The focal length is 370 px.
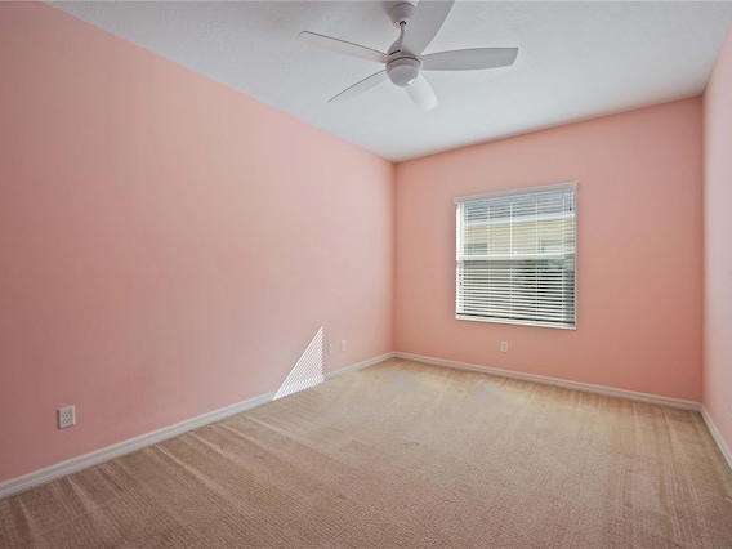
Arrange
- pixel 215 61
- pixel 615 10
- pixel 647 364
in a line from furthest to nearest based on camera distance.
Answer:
pixel 647 364, pixel 215 61, pixel 615 10

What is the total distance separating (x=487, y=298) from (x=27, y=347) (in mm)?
4028

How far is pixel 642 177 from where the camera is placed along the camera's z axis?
132 inches

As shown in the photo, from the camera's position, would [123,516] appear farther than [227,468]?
No

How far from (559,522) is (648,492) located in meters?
0.64

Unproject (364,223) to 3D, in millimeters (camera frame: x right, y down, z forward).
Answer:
(-27, -635, 4551)

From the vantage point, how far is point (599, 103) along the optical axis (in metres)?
3.26

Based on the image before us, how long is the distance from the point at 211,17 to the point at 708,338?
4234mm

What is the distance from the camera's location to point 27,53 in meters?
2.02

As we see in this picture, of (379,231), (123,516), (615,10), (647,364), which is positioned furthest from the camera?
(379,231)

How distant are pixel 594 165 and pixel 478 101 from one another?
137cm

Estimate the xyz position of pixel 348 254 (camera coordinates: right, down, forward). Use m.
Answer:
(-0.21, -0.24, 4.33)

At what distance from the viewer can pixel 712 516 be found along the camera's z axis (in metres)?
1.81

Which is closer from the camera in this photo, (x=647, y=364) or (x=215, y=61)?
(x=215, y=61)

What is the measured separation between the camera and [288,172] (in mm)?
3546

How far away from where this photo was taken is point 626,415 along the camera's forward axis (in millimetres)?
3038

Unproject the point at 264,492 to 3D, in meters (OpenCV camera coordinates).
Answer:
(-0.55, 1.19, 1.98)

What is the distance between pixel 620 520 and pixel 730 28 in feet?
9.50

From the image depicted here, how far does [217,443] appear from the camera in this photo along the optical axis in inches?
100

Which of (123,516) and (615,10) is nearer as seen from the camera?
(123,516)

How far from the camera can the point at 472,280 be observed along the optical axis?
14.5 feet

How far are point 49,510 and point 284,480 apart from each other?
1.15 metres

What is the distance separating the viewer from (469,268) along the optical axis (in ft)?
14.6
